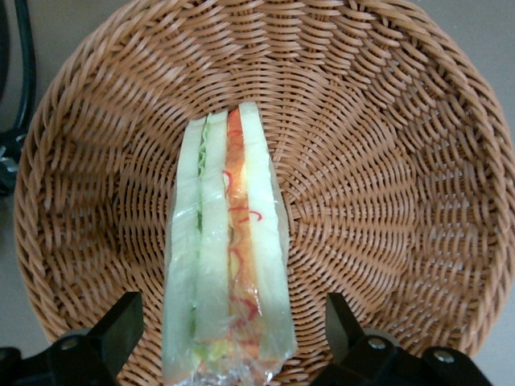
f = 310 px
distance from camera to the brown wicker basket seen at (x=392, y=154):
21.8cm.
